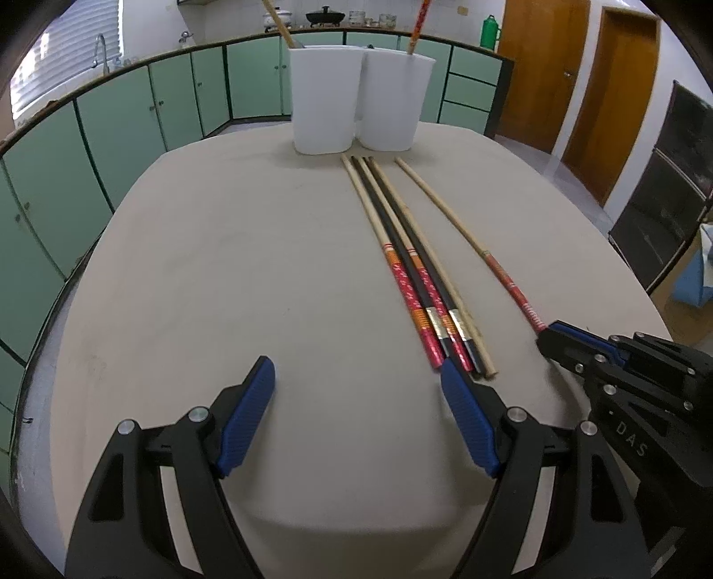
<question>Let me know the depth of the surface at (177, 407). No need to be exact.</question>
<answer>105 millimetres, roughly.</answer>
<question>distance from camera to the surface at (369, 82)? No need to be exact.</question>
<answer>Its depth is about 214 millimetres.</answer>
<question>From where the camera stands, is the surface at (203, 140) or the surface at (166, 297) closer?</question>
<answer>The surface at (166, 297), it seems.</answer>
<question>In this image, is the surface at (449, 360) over 300 millimetres away from the camera? True or false?</question>
<answer>false</answer>
<question>Figure out the depth difference between the surface at (282, 74) and the closer surface at (442, 335)
No need to be exact.</question>
<answer>1355 millimetres farther.</answer>
